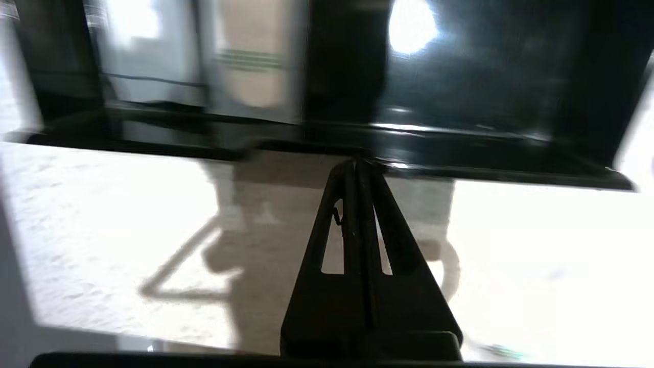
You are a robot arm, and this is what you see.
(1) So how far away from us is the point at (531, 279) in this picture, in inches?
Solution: 6.7 inches
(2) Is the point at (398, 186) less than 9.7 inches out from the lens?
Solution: yes
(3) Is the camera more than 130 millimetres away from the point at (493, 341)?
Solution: yes
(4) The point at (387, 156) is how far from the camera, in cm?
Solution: 14.1 centimetres
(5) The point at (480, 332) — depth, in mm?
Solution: 184 millimetres
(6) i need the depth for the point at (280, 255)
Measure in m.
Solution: 0.179 metres
